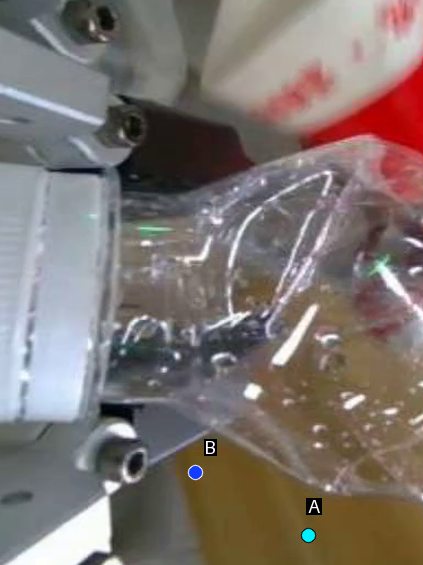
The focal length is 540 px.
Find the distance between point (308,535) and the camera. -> Approx. 0.698 m
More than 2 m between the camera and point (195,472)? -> No
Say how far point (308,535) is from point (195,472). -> Approx. 0.202 m
